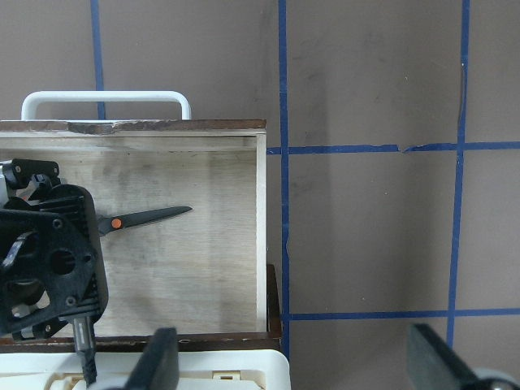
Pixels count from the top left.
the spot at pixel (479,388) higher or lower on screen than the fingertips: Lower
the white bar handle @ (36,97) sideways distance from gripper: Left by 23.3 centimeters
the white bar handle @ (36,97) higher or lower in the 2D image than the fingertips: Higher
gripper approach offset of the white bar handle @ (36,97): 22.1 centimeters
